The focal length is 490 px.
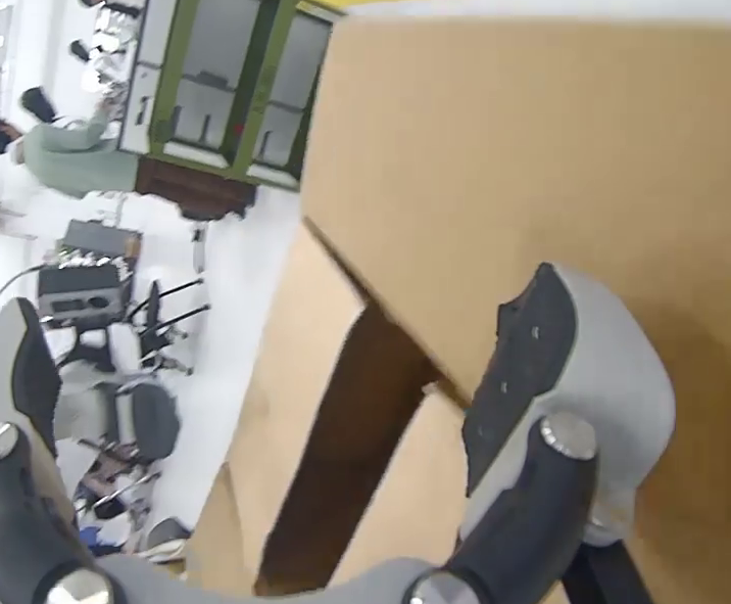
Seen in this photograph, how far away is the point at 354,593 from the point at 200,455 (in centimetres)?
316.2

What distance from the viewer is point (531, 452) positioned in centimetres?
7.7

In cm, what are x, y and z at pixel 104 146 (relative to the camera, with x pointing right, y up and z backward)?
(-135.9, 81.1, -232.1)

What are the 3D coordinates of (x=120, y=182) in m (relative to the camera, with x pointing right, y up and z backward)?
(-1.279, 0.626, -2.358)

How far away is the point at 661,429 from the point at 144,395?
346 mm

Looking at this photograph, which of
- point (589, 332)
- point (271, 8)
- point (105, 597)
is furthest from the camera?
point (271, 8)

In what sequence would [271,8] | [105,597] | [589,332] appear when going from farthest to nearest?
[271,8]
[589,332]
[105,597]

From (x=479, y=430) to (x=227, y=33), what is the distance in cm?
180.1

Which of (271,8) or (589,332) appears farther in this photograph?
(271,8)

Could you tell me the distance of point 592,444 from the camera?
0.08 meters

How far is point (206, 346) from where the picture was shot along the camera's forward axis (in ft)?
10.70

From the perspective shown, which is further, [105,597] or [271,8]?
[271,8]

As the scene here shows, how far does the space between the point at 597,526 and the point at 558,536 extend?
0.060 feet

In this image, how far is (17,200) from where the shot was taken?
565.4cm

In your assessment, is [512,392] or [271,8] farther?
[271,8]

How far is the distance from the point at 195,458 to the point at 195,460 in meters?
0.01

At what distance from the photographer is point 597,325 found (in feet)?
0.29

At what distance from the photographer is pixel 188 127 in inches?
67.02

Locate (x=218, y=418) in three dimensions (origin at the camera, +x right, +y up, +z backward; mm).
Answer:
(-855, -673, -2777)

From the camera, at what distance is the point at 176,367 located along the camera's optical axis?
3.42 meters

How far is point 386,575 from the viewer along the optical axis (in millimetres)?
64

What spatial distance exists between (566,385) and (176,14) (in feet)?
5.54

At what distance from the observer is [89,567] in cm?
5.9
